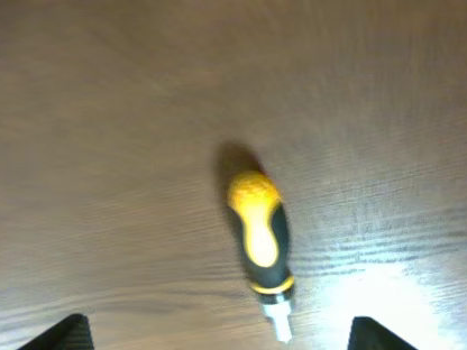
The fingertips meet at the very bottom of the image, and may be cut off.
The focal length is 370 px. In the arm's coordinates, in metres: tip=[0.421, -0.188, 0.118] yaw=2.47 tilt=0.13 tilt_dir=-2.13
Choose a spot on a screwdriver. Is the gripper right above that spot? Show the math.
Screwdriver: at (253, 194)
Spot straight below the gripper: (223, 197)
Error right in the image ≈ 0.015 m
Error up in the image ≈ 0.010 m
Image right, in the arm's axes = (cos(yaw), sin(yaw)) = (cos(2.47), sin(2.47)) = (-0.783, 0.622)
Image up, in the arm's axes = (-sin(yaw), cos(yaw)) = (-0.622, -0.783)
Move = error right × image right + error up × image up = 0.015 × (-0.783, 0.622) + 0.010 × (-0.622, -0.783) = (-0.018, 0.001) m
Target = tip + move = (0.421, -0.188) + (-0.018, 0.001) = (0.403, -0.187) m
Distance to move = √((-0.018)² + 0.001²) = 0.018 m
Lined up (within 0.02 m)? 0.018 < 0.02, so yes
